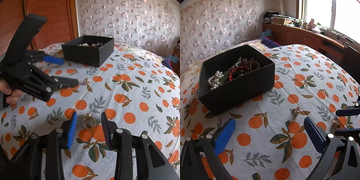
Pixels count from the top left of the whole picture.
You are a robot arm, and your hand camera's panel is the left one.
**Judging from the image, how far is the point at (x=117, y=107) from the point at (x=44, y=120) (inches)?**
Straight line: 5.2 in.

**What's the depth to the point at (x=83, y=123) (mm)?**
I'd say 124 mm.

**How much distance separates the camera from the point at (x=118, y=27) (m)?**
Approximately 1.505 m.

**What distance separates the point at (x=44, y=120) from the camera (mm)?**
The depth is 130 mm.

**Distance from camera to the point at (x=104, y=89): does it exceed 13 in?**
No.

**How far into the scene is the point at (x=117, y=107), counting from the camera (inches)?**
Looks like 5.5 in.

